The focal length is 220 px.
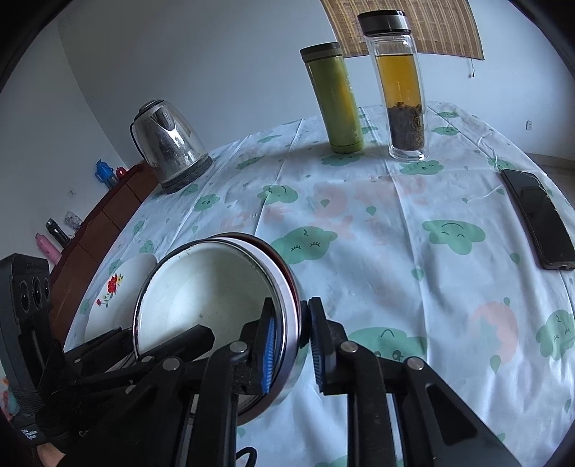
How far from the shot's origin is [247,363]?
7.4 centimetres

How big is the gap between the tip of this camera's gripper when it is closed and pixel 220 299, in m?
0.052

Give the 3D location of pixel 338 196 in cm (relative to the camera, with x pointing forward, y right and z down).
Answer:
(26.0, 5.9, -6.2)

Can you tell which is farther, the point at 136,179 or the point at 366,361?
the point at 136,179

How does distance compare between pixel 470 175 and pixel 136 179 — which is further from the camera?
pixel 136 179

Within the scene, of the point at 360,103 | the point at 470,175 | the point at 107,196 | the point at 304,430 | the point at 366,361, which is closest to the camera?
the point at 366,361

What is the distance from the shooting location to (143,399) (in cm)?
4.8

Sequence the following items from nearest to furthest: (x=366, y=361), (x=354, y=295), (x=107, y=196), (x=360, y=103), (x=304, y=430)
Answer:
(x=366, y=361), (x=304, y=430), (x=354, y=295), (x=360, y=103), (x=107, y=196)

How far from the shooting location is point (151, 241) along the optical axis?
366 millimetres

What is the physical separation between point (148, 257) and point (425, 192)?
0.350 metres

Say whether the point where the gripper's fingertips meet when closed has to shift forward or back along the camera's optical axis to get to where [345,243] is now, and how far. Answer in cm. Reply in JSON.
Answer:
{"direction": "forward", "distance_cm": 7.8}

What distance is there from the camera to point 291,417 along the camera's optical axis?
4.74 inches

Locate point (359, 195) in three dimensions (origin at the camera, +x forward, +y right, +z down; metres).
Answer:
(0.248, 0.083, -0.061)

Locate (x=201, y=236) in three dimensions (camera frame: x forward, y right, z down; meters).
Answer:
(0.309, -0.132, -0.016)

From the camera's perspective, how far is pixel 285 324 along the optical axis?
9.7 cm

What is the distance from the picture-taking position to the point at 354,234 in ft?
0.691

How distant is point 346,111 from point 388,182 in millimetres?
137

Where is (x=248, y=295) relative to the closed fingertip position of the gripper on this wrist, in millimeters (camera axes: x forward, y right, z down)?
(9, -28, -6)

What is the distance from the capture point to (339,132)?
0.312 meters

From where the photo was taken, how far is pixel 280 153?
411 mm

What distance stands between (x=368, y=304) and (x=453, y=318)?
7.0 cm

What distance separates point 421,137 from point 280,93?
1502 mm

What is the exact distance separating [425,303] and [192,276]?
0.174 m

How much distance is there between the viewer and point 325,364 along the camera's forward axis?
72mm

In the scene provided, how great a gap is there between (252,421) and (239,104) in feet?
6.117

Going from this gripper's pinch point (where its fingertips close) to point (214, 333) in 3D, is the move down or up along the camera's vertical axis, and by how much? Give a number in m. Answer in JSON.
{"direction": "down", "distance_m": 0.026}

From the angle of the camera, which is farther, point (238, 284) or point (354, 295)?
point (354, 295)
